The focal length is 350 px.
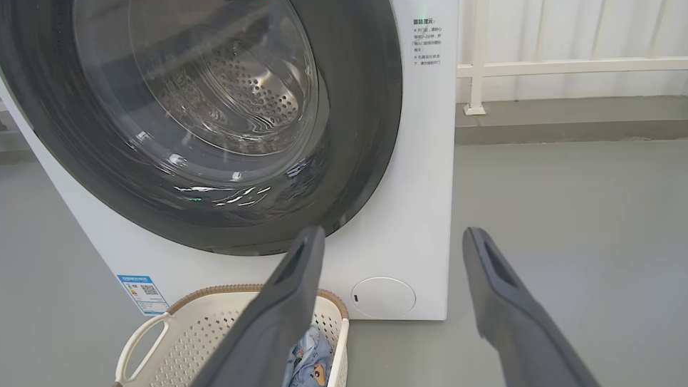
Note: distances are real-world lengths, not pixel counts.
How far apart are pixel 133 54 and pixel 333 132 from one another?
0.899 ft

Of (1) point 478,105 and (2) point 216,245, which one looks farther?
(1) point 478,105

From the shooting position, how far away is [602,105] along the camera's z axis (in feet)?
3.743

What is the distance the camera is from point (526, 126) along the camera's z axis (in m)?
1.095

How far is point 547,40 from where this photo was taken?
3.520ft

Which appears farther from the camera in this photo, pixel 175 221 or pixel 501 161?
pixel 501 161

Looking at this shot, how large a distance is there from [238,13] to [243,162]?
0.638 feet

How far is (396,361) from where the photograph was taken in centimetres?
56.3

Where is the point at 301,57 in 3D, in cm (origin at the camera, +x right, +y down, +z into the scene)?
(-4.9, -15.5, 40.6)

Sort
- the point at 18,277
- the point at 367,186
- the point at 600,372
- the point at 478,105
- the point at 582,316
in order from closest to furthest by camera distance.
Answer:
the point at 367,186, the point at 600,372, the point at 582,316, the point at 18,277, the point at 478,105

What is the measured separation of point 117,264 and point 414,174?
1.713 feet

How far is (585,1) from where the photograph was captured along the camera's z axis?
38.87 inches

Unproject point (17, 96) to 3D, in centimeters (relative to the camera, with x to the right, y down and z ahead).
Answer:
(-38.6, -11.5, 43.8)

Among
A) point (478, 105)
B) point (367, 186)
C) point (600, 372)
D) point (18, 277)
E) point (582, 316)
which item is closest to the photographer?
point (367, 186)

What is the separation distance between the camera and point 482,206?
2.857 feet

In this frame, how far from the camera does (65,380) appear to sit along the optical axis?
639mm

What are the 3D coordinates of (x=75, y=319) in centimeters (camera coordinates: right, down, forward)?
(-53.6, 25.2, 75.7)

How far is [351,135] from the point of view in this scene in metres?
0.379

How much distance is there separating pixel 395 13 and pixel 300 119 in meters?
0.180

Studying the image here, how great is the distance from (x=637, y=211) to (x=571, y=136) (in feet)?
1.323

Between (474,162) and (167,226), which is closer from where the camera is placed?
(167,226)

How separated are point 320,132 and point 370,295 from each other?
0.288 meters

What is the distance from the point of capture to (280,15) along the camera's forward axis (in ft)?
1.258
